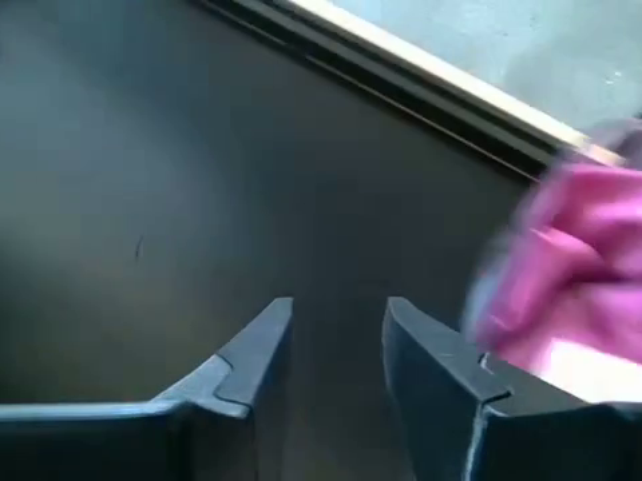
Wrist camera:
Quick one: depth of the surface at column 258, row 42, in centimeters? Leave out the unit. 30.3
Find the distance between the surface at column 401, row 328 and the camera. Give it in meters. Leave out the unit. 0.090
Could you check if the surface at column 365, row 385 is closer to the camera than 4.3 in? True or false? False
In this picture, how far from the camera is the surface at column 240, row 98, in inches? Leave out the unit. 11.5
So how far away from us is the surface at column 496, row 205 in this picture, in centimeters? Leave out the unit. 27.3
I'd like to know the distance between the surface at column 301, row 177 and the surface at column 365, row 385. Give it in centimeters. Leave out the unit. 13.1
